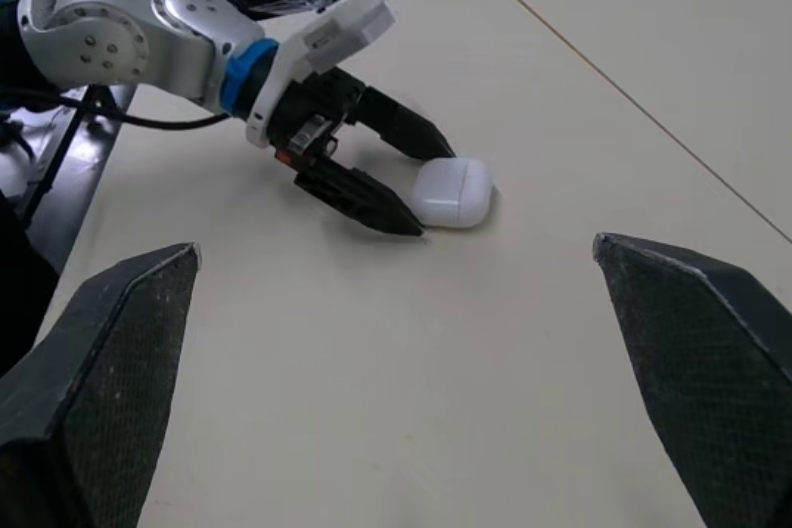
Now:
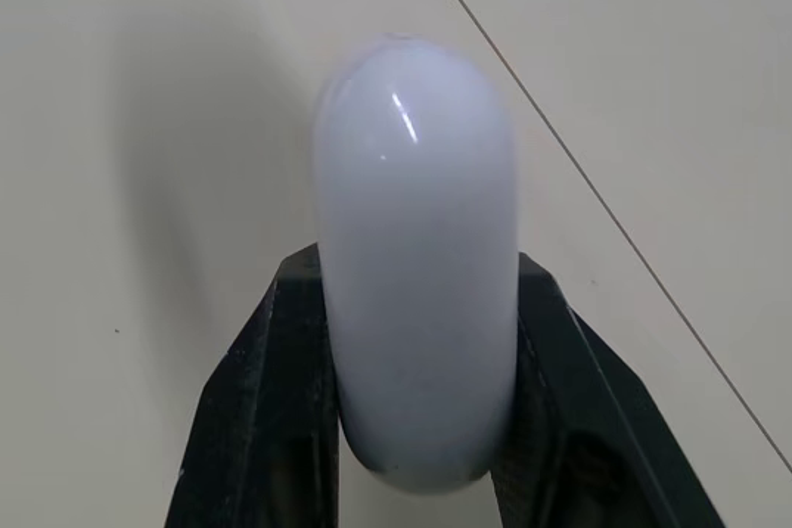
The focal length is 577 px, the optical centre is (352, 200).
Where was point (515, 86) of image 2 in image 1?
[688, 155]
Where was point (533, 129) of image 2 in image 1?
[707, 183]
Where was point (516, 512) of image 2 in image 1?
on the gripper
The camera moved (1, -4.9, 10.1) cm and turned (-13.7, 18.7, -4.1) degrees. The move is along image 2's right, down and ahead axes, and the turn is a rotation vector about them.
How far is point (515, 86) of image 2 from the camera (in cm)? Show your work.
Match in image 1: (688, 155)
Lens distortion: small
With the camera's turn undone = (688, 155) rotated by (13.7, -18.7, 4.1) degrees = (484, 41)
Disparity in y = 41 - 86 = -45 px
Pixels from centre = 41 - 200 = -159 px
Depth = (focal length × move down - pixels from centre × move ahead) / disparity = (577 × (-4.9) - (-159) × 10.1) / (-45) = (-2827.3 - (-1605.9)) / (-45) = -1221.4 / (-45) = 27.1 cm
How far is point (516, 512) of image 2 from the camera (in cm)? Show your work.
Match in image 1: it moves with the camera, so can't triangulate
Depth by eye ≈ 6.6 cm
